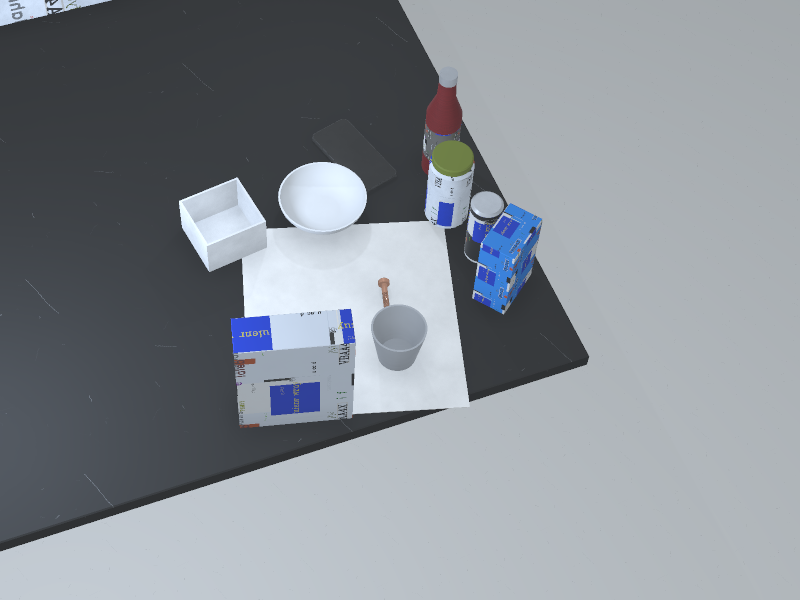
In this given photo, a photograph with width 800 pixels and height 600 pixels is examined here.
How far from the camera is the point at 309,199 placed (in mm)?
2467

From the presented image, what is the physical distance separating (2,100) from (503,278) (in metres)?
0.96

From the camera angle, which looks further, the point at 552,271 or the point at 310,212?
the point at 552,271

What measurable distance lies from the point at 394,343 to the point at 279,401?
240mm

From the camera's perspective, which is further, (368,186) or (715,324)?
(715,324)

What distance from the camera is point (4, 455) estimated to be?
217.5 cm

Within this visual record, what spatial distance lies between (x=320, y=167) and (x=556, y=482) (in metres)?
0.94

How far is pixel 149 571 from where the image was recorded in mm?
2871

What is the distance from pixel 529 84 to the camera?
3.65 meters

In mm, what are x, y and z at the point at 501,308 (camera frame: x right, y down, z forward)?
(164, 14, 2352)

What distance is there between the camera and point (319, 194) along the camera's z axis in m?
2.47

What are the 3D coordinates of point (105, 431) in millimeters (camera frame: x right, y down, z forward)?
(-446, 199, 2206)

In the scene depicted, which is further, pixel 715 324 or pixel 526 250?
pixel 715 324

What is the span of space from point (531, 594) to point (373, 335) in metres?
0.89

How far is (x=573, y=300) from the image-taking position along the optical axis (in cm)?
328.5

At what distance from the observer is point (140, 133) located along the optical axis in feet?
8.32

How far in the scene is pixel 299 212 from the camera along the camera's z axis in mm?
2450
